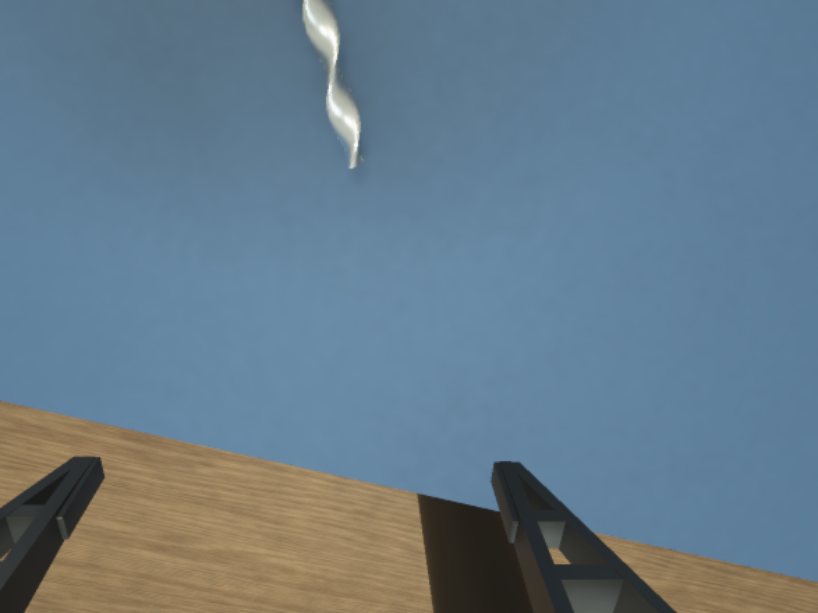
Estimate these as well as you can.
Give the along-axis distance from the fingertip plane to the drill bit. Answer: Looks like 3 in.
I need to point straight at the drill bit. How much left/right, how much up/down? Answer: You'd go 0 in to the right and 3 in up.
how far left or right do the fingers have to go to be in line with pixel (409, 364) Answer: Around 1 in to the right.
